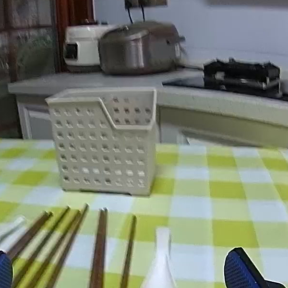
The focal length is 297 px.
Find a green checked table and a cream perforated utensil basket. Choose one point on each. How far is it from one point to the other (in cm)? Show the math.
Green checked table: pixel (261, 205), depth ≈ 40.0 cm
Cream perforated utensil basket: pixel (106, 142), depth ≈ 41.6 cm
Gap in the image plane ≈ 24.5 cm
Depth gap = 41.6 - 40.0 = 1.6 cm
Total distance = √(gap in the image plane² + depth gap²) = √(24.5² + 1.6²) = 24.6 cm
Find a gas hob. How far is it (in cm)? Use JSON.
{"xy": [242, 73], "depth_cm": 80.0}
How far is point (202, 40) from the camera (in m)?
1.19
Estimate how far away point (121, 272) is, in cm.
30.2
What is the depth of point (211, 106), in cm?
66.2
